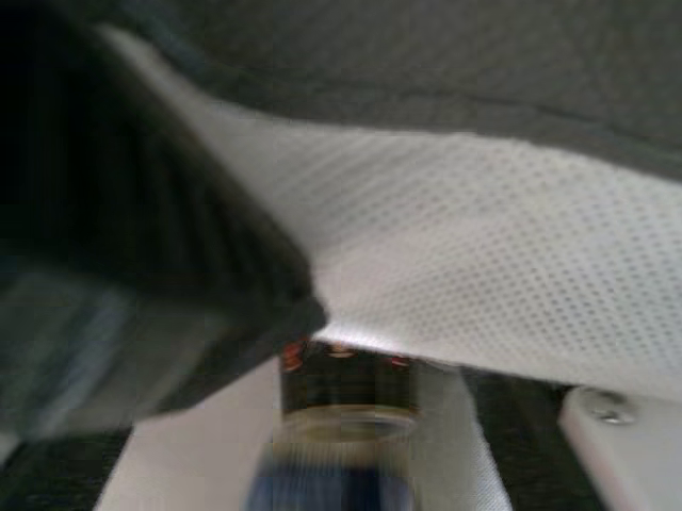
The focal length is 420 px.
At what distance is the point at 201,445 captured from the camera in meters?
0.22

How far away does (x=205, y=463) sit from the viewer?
0.21 meters

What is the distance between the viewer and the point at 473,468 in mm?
190

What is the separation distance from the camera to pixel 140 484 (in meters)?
0.21
